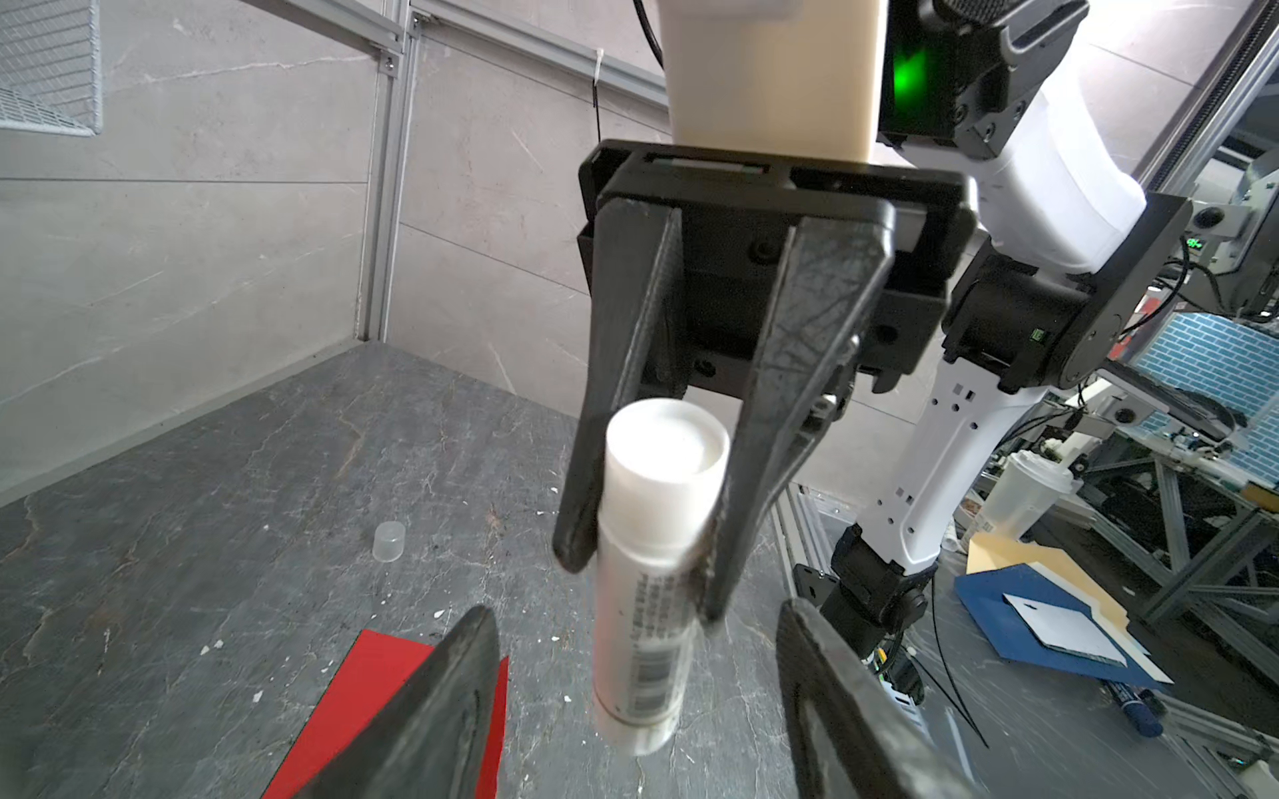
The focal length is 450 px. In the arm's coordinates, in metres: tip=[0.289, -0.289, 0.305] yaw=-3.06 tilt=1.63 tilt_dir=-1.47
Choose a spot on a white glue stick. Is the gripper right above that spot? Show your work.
White glue stick: pixel (646, 552)
Going straight down, the gripper lands at: (635, 636)
Offset right in the image ≈ -0.004 m
Offset up in the image ≈ -0.004 m
Image right, in the arm's axes = (cos(yaw), sin(yaw)) = (cos(-3.06), sin(-3.06)) = (-0.997, -0.082)
Image up, in the arm's axes = (-sin(yaw), cos(yaw)) = (0.082, -0.997)
Move = offset right × image right + offset up × image up = -0.004 × (-0.997, -0.082) + (-0.004) × (0.082, -0.997) = (0.004, 0.004) m
Target = tip + move = (0.289, -0.289) + (0.004, 0.004) = (0.293, -0.285) m
Distance to move = √(0.004² + 0.004²) = 0.006 m
Lined up (within 0.02 m)? 0.006 < 0.02, so yes
